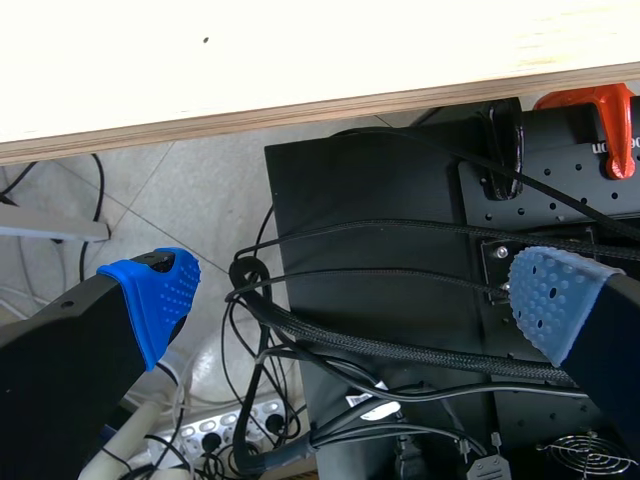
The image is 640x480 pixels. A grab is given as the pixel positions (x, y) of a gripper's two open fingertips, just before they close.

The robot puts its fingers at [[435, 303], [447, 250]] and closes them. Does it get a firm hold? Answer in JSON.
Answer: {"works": true}

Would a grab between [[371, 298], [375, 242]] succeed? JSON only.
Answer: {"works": true}

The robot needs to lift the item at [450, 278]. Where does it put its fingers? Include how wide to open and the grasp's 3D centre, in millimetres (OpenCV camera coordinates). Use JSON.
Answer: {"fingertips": [[380, 286], [382, 254]], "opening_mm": 27, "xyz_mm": [48, 19, 327]}

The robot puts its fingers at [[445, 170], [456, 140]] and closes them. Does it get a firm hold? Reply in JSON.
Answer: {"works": true}

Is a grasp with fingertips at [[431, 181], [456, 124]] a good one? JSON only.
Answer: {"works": true}

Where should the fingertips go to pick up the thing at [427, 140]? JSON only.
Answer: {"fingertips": [[426, 163], [440, 125]]}

